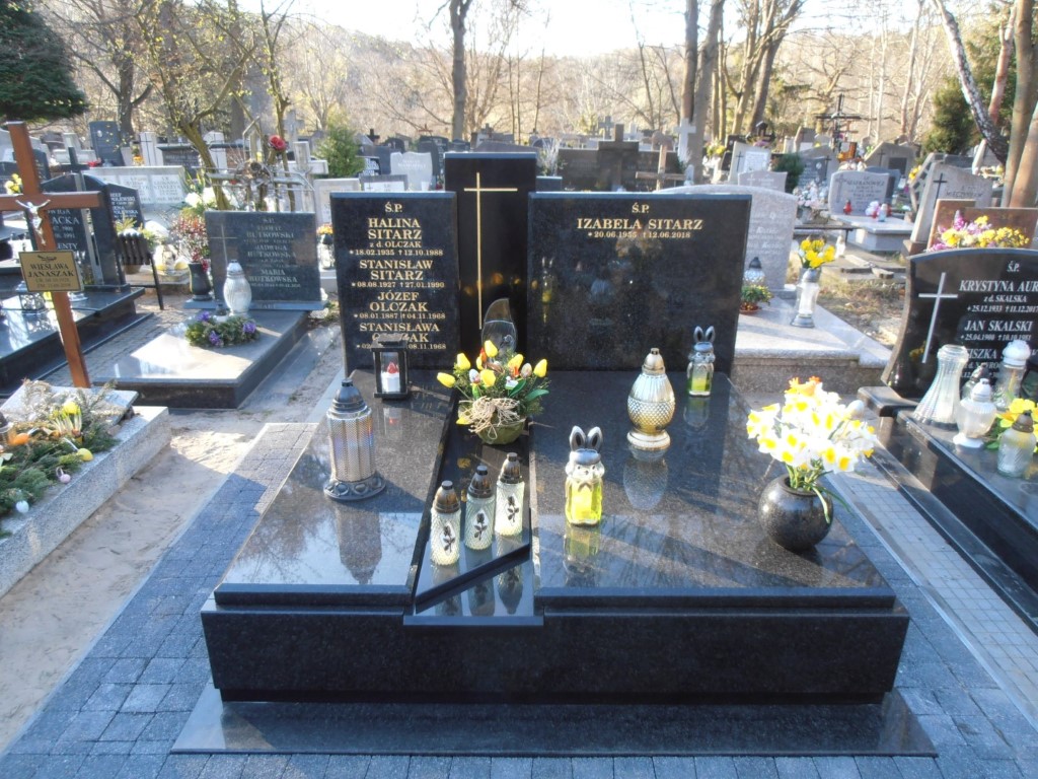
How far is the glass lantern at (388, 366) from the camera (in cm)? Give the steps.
Edges: (389, 333), (392, 399)
Real span: about 28.4 cm
Span in the image = sqrt((392 - 389)^2 + (399 - 333)^2) = 66 px
Focal length: about 720 px
Distance from the camera = focal length * real span / span in the image = 720 * 28.4 / 66 = 309.8 cm
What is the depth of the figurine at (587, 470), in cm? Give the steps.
Edges: (579, 426), (579, 526)
Real span: about 29.7 cm
Span in the image = 526 - 426 = 100 px
Distance from the camera = focal length * real span / span in the image = 720 * 29.7 / 100 = 213.8 cm
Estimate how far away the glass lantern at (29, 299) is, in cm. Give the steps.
Edges: (25, 281), (34, 315)
Real span: about 23.5 cm
Span in the image = sqrt((34 - 25)^2 + (315 - 281)^2) = 35 px
Distance from the camera = focal length * real span / span in the image = 720 * 23.5 / 35 = 483.4 cm
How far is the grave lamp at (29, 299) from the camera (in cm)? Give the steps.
Edges: (24, 281), (33, 314)
Real span: about 23.5 cm
Span in the image = sqrt((33 - 24)^2 + (314 - 281)^2) = 34 px
Distance from the camera = focal length * real span / span in the image = 720 * 23.5 / 34 = 497.6 cm
